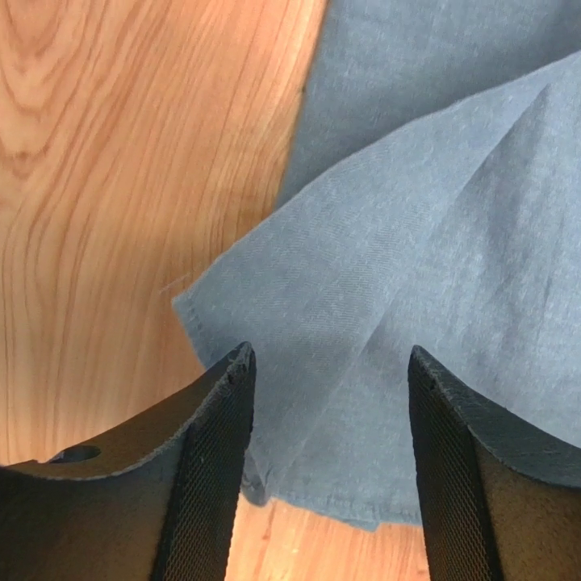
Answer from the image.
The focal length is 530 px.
My fingers vs the cloth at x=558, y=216: how far apart, left to right? -> 89 millimeters to the right.
if the hand moves 110 millimeters straight ahead, does it still fall short of the cloth
True or false? -> False.
